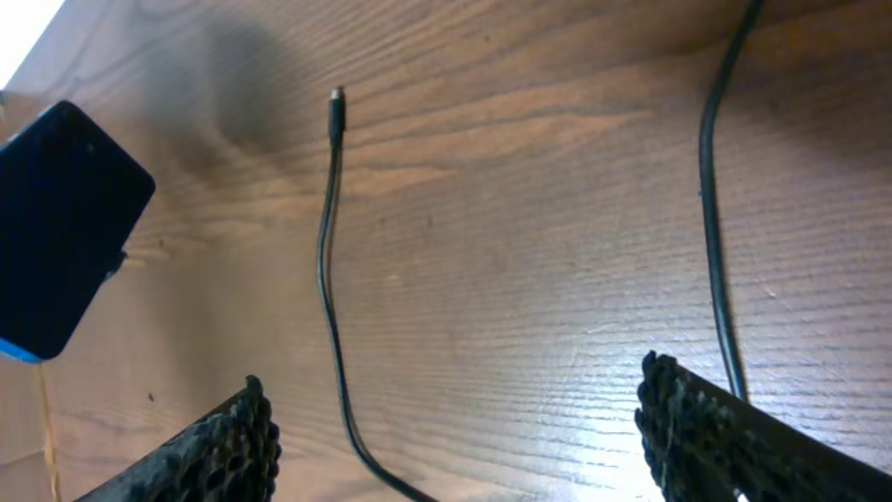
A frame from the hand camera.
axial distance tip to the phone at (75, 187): 0.177 meters
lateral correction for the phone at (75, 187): left
